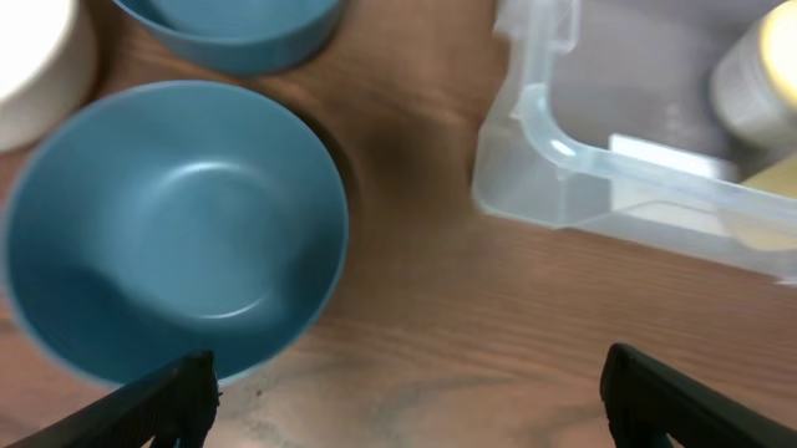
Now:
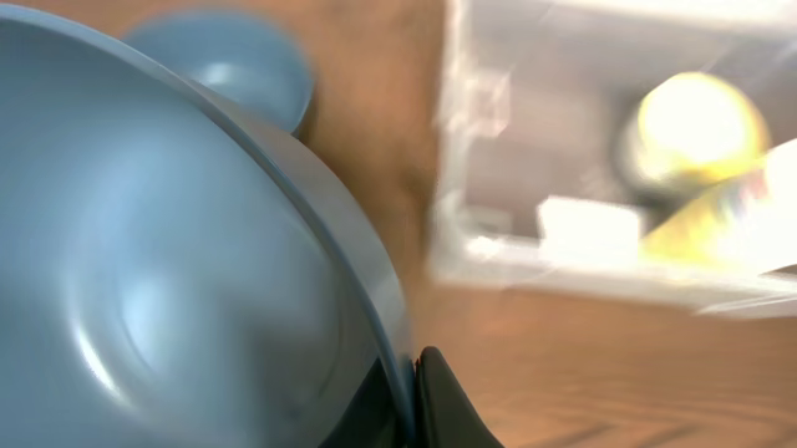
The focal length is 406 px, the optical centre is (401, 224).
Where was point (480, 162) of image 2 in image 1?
[546, 79]
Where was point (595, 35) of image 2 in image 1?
out of view
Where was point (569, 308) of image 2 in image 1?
[632, 261]
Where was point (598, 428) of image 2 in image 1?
hidden
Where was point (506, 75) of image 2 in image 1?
out of view
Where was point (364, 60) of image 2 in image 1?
out of view
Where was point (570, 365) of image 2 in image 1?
[626, 325]
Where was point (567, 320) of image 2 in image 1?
[628, 274]
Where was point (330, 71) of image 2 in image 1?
out of view
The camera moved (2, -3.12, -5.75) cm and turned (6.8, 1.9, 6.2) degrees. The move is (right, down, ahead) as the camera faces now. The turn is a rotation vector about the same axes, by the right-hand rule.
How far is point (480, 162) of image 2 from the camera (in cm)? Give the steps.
In image 1: (546, 79)
Lens distortion: small
Corrected for the turn = (546, 79) rotated by (-6.8, -1.9, -6.2) degrees = (513, 119)
Disparity in y = 119 - 162 = -43 px
Pixels from centre = 119 - 224 = -105 px
Depth = (focal length × move down - pixels from centre × move ahead) / disparity = (406 × (-3.12) - (-105) × (-5.75)) / (-43) = (-1266.72 - 603.75) / (-43) = -1870.47 / (-43) = 43.5 cm
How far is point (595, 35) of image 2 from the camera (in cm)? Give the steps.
In image 1: out of view, so can't triangulate
Estimated depth ≈ 40.4 cm
